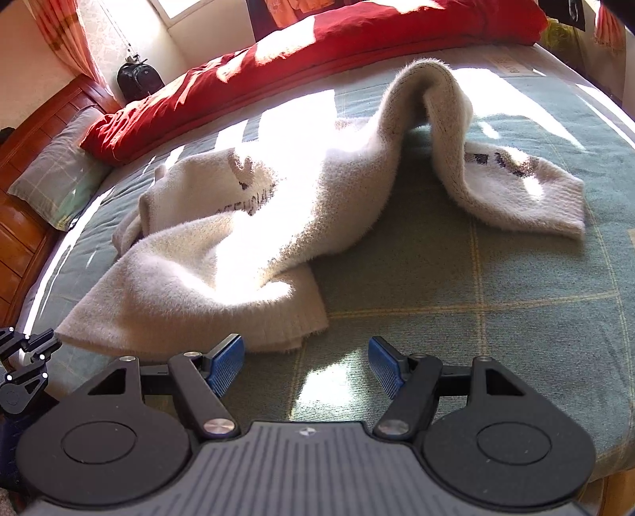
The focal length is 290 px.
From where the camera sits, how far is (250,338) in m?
0.254

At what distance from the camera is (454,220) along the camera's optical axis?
272 millimetres

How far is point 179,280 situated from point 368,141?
9.24 inches

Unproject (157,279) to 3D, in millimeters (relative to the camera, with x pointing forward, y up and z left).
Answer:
(280, -7, 155)

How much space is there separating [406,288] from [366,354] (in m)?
0.070

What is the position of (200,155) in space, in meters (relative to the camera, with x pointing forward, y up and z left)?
(0.449, 0.198, 0.180)

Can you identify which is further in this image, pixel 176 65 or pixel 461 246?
pixel 176 65

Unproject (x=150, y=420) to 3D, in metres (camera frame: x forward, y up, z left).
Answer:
(0.053, -0.032, 0.035)

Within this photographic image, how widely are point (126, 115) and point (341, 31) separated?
1.078 m

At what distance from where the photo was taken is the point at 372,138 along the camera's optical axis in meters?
0.269

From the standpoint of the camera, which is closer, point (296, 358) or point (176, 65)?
point (296, 358)

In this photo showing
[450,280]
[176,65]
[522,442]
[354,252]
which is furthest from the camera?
[176,65]

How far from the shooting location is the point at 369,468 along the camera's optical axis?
43 millimetres

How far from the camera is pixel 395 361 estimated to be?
10.1 cm

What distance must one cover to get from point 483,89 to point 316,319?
1.688ft

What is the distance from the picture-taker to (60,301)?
0.566 m

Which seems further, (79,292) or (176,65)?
(176,65)

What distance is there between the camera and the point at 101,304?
29.0 centimetres

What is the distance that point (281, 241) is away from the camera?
0.263m

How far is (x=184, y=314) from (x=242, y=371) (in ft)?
0.259

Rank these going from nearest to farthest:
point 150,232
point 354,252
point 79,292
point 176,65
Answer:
point 354,252 → point 150,232 → point 79,292 → point 176,65

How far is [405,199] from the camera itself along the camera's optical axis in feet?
1.020

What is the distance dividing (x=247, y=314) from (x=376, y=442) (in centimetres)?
20.8
